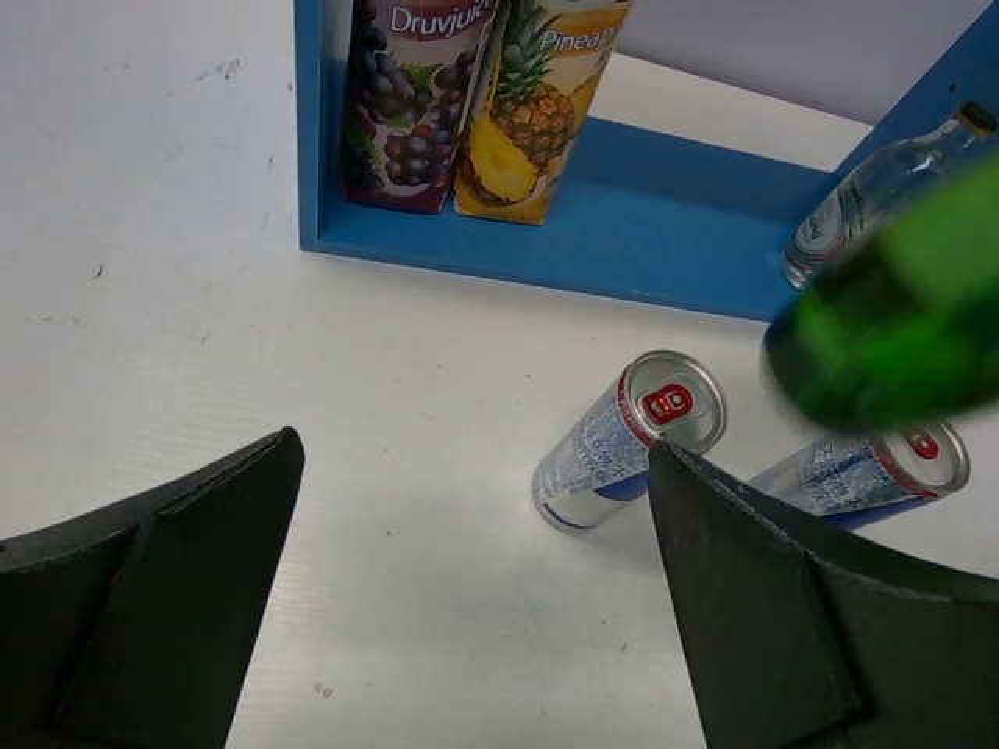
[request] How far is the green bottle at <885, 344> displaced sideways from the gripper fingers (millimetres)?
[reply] Right by 135 mm.
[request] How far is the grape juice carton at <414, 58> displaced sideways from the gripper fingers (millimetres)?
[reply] Left by 43 mm.
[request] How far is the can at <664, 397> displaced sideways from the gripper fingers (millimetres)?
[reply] Right by 79 mm.
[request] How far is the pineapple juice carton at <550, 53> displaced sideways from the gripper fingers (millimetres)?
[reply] Right by 32 mm.
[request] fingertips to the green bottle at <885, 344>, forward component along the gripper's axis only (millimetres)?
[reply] 58 mm.
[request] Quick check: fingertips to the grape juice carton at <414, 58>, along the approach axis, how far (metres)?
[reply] 0.262 m.
